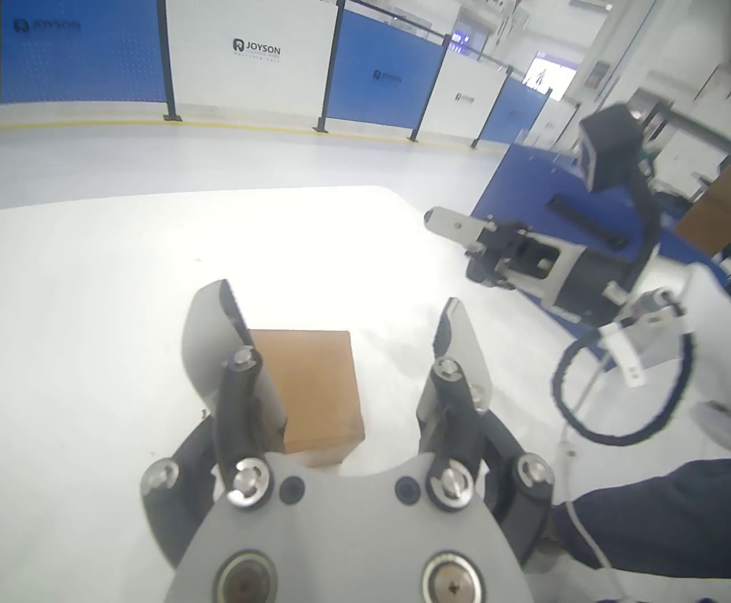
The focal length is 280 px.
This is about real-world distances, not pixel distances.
Straight-line distance, point <147, 413> to point <113, 573>: 10.6 cm.
Point <561, 246> is at a depth of 19.5 cm.
Taking point <501, 443> as the reference, point <237, 230> is farther away by 33.4 cm.
Along the camera's viewing axis, point <384, 118> is 311.2 cm out.
The z-distance from the camera to point <147, 413> is 21.8 cm.
Of point <309, 99> and point <113, 573>, the one with the larger depth is point <309, 99>.
